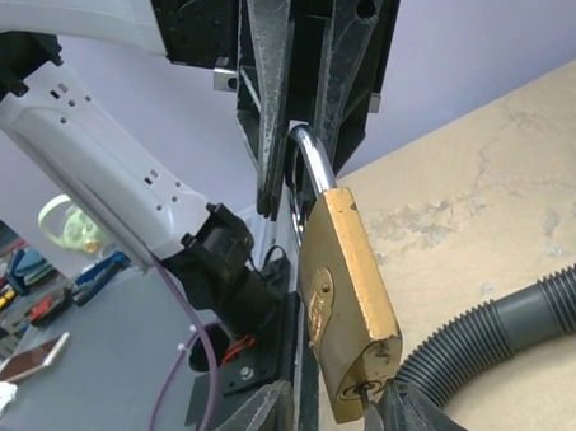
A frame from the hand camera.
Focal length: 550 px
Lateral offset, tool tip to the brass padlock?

Right by 0.2in.

